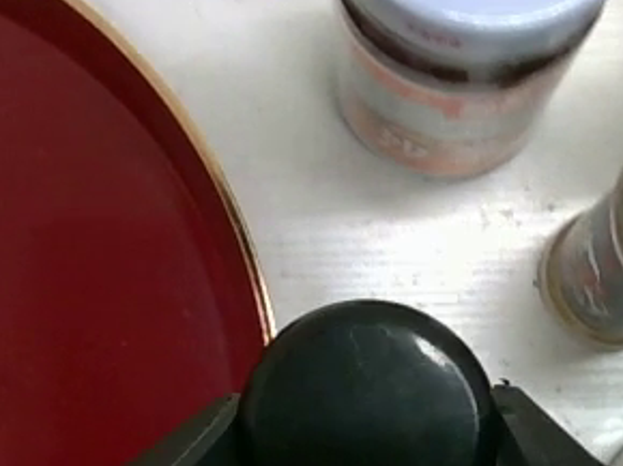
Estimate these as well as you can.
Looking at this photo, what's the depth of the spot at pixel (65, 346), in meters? 0.237 m.
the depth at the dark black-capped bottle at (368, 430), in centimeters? 12.8 cm.
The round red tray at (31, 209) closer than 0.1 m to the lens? No.
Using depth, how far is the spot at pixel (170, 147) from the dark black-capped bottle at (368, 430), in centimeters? 13.1 cm.
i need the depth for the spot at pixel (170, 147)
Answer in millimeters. 238 mm.
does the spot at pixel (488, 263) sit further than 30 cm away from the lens No.
